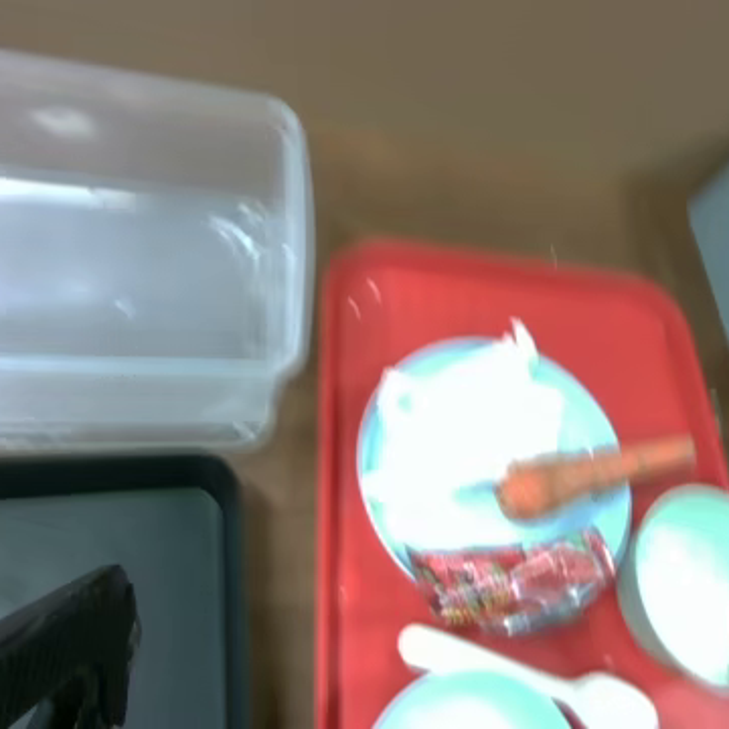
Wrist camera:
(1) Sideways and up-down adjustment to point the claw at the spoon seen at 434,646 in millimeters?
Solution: left 14 millimeters, down 231 millimeters
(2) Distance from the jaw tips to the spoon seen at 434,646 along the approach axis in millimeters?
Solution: 191 millimeters
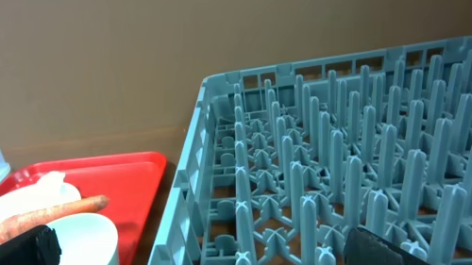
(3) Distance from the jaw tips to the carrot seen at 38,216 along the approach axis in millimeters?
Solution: 218 millimeters
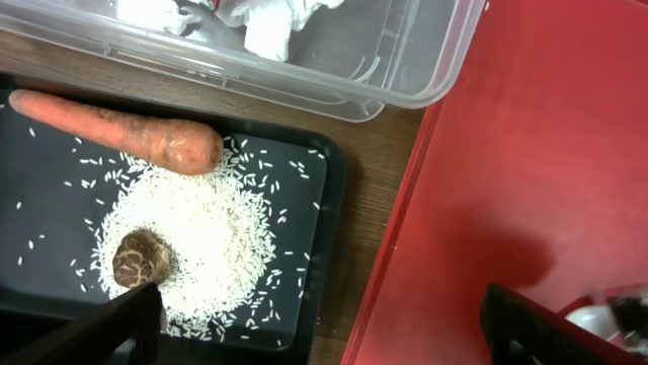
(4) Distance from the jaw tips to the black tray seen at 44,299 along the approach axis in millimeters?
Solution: 112 millimeters
